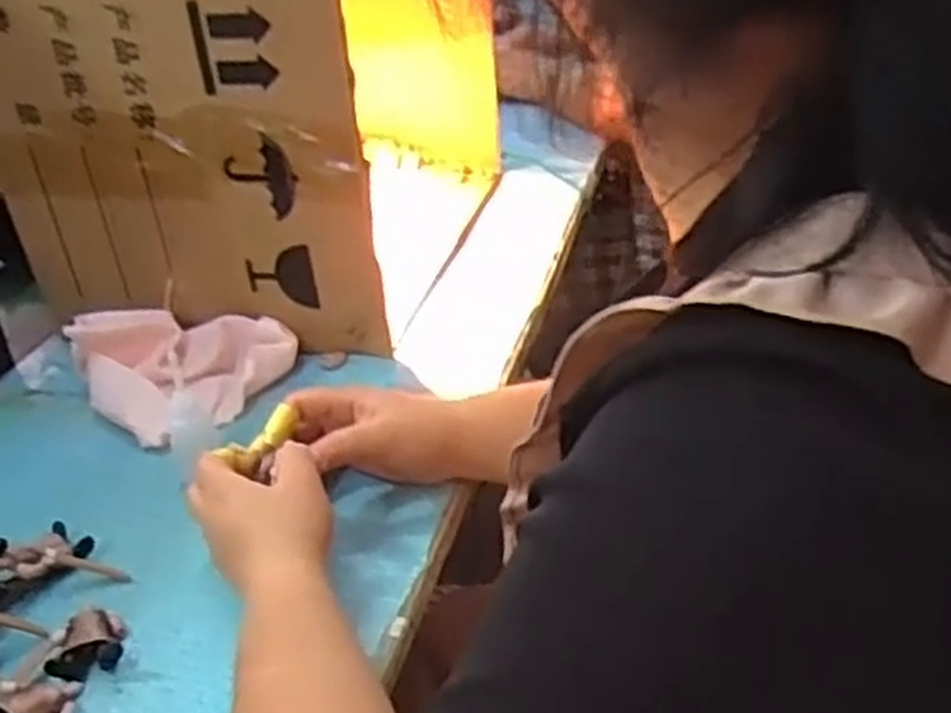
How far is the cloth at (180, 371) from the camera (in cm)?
79.0
